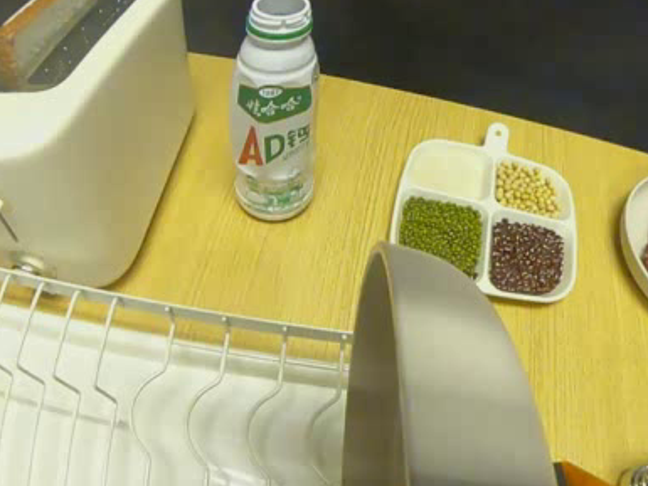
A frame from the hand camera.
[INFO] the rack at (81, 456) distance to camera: 31.3 cm
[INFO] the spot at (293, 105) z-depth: 34.3 cm
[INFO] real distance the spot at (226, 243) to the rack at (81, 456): 21.1 cm
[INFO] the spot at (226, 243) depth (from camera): 42.6 cm
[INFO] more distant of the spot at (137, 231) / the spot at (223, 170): the spot at (223, 170)
